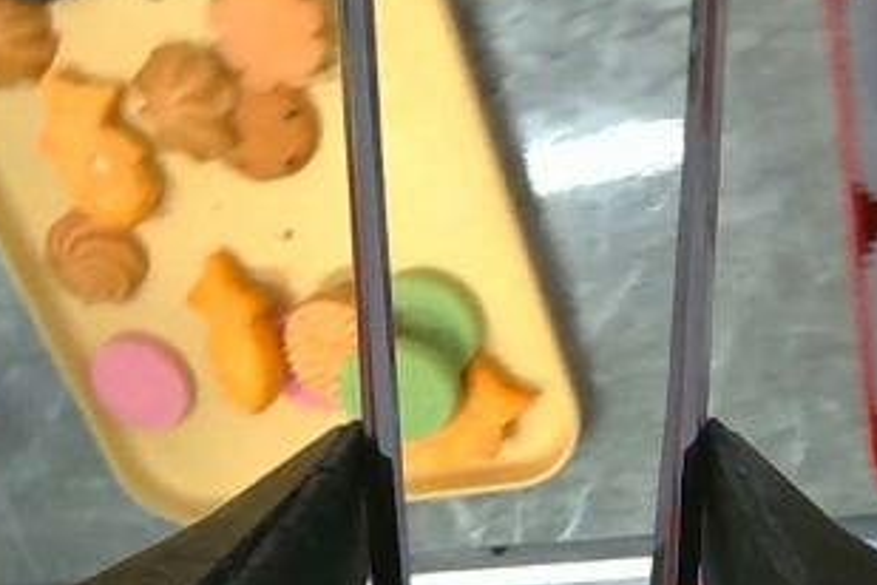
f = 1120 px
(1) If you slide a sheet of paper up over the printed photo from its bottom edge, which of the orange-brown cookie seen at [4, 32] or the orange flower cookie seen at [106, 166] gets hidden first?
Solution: the orange flower cookie
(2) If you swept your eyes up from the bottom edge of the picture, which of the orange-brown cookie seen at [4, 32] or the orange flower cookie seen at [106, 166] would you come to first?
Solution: the orange flower cookie
